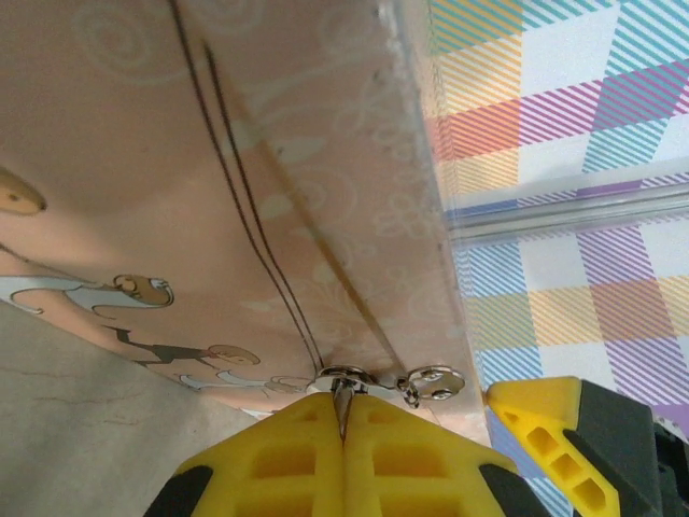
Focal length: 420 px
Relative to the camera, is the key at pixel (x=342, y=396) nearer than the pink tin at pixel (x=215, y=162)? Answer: no
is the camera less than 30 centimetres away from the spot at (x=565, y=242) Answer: no
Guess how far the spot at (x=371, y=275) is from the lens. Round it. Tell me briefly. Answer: Depth: 7 centimetres.
